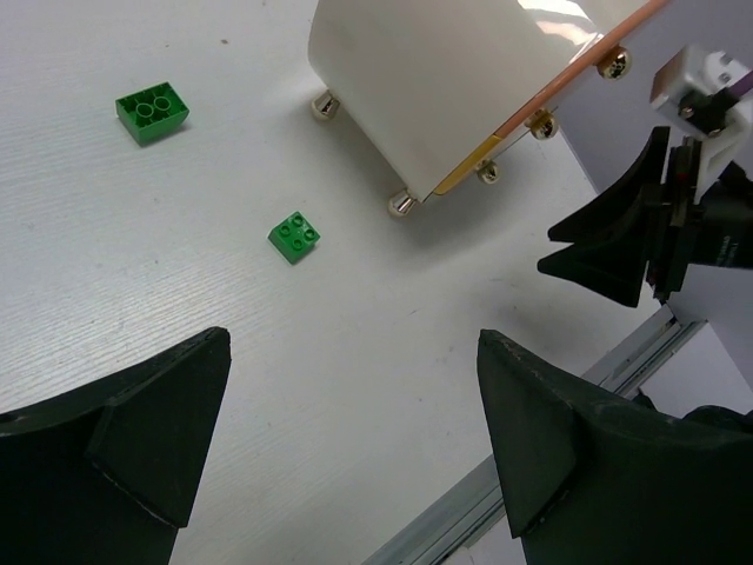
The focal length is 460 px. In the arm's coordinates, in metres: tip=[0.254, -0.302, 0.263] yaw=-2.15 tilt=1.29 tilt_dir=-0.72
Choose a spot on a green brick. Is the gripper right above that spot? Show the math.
Green brick: pixel (153, 112)
Where the gripper would land: (226, 412)
Error right in the picture ≈ -0.092 m
Error up in the picture ≈ 0.235 m
Picture right, in the arm's axes = (cos(yaw), sin(yaw)) = (cos(-2.15), sin(-2.15)) = (-0.547, -0.837)
Picture up, in the arm's axes = (-sin(yaw), cos(yaw)) = (0.837, -0.547)
Move = error right · picture right + error up · picture up = -0.092 · (-0.547, -0.837) + 0.235 · (0.837, -0.547) = (0.247, -0.052) m
Goal = tip + move = (0.254, -0.302) + (0.247, -0.052) = (0.501, -0.354) m
Length of the move = √(0.247² + (-0.052)²) = 0.252 m
Lined up (within 0.02 m)? 0.252 ≥ 0.02, so no
